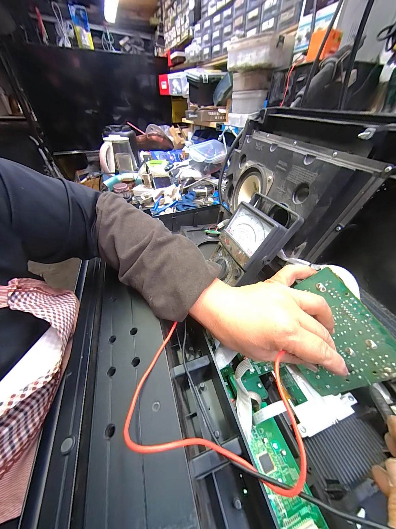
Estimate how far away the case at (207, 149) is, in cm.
86.4
